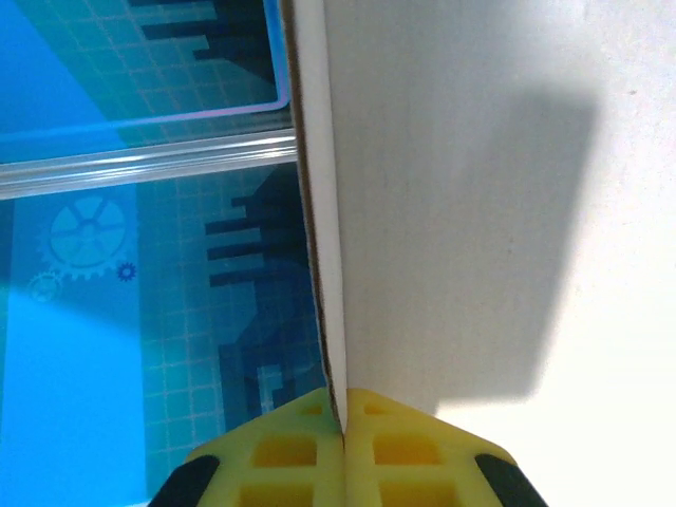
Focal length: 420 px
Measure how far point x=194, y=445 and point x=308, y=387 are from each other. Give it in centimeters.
17.4 cm

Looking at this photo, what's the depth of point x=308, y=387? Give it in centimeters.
59.3 cm

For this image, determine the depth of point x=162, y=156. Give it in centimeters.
66.5 cm

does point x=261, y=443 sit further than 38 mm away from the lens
yes

